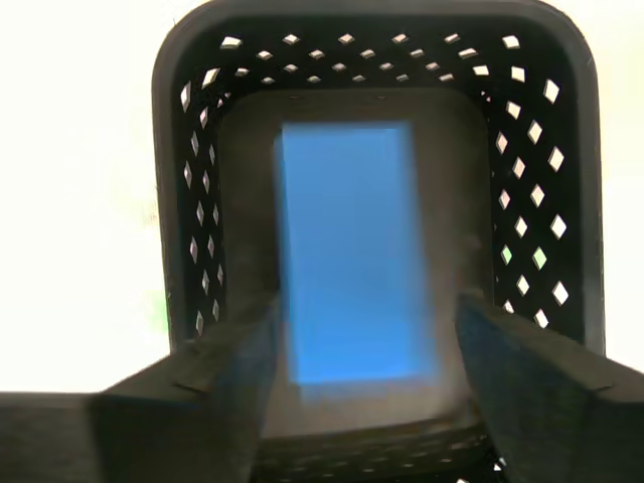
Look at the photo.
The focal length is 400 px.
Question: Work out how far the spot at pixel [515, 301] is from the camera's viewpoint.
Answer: around 17 cm

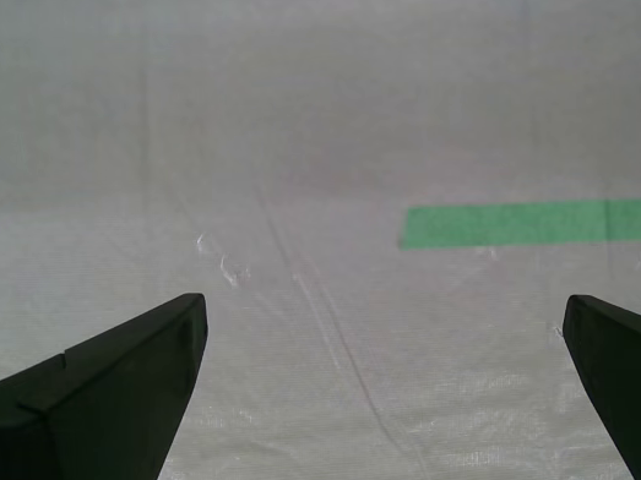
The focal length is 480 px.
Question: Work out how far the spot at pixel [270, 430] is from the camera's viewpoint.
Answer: around 21 cm

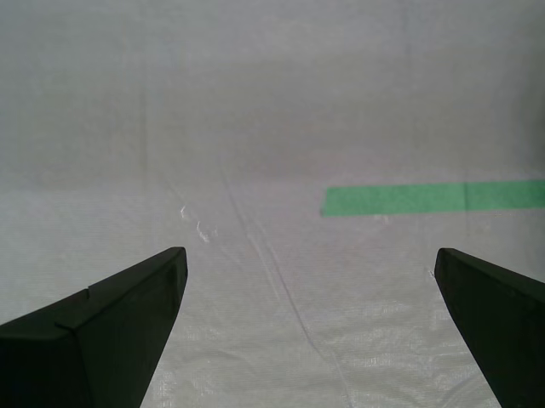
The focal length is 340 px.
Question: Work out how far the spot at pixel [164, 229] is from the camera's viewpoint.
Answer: around 21 cm

